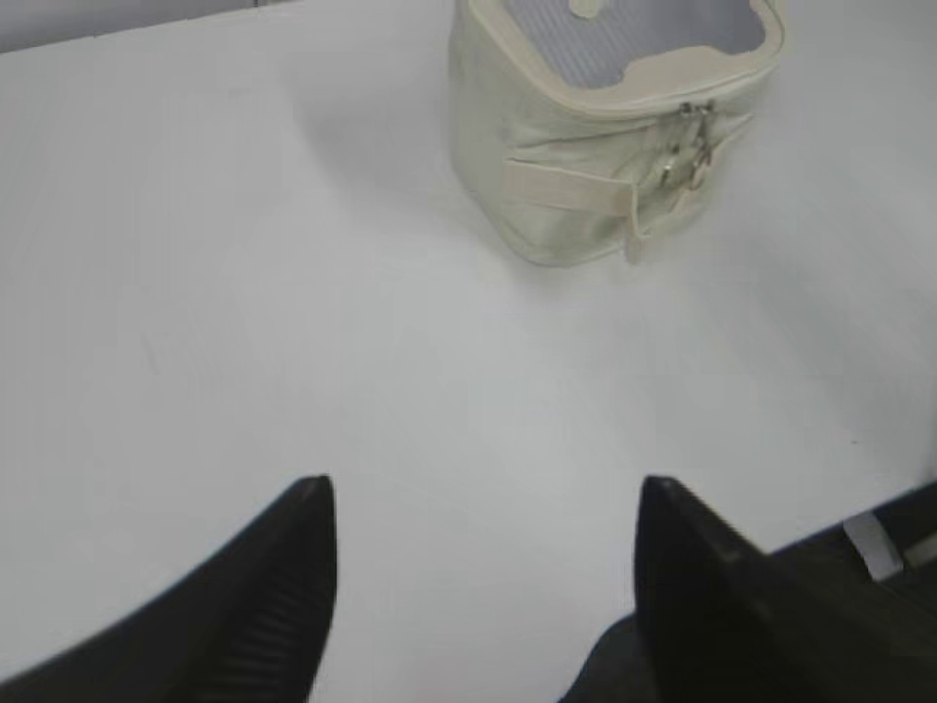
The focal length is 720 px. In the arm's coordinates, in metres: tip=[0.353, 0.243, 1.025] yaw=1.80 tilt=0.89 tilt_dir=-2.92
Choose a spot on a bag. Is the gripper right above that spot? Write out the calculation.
Bag: pixel (558, 189)
Spot straight below the gripper: (468, 678)
Gap right in the image ≈ 0.051 m
Gap up in the image ≈ 0.257 m
Image right, in the arm's axes = (cos(yaw), sin(yaw)) = (cos(1.80), sin(1.80)) = (-0.227, 0.974)
Image up, in the arm's axes = (-sin(yaw), cos(yaw)) = (-0.974, -0.227)
Move = gap right × image right + gap up × image up = 0.051 × (-0.227, 0.974) + 0.257 × (-0.974, -0.227) = (-0.262, -0.009) m
Target = tip + move = (0.353, 0.243) + (-0.262, -0.009) = (0.091, 0.234) m
Length of the move = √((-0.262)² + (-0.009)²) = 0.262 m
Lined up (within 0.02 m)? 0.262 ≥ 0.02, so no
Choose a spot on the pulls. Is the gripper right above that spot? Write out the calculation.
Pulls: pixel (703, 129)
Spot straight below the gripper: (468, 678)
Gap right in the image ≈ 0.132 m
Gap up in the image ≈ 0.278 m
Image right, in the arm's axes = (cos(yaw), sin(yaw)) = (cos(1.80), sin(1.80)) = (-0.227, 0.974)
Image up, in the arm's axes = (-sin(yaw), cos(yaw)) = (-0.974, -0.227)
Move = gap right × image right + gap up × image up = 0.132 × (-0.227, 0.974) + 0.278 × (-0.974, -0.227) = (-0.301, 0.065) m
Target = tip + move = (0.353, 0.243) + (-0.301, 0.065) = (0.052, 0.308) m
Length of the move = √((-0.301)² + 0.065²) = 0.308 m
Lined up (within 0.02 m)? 0.308 ≥ 0.02, so no
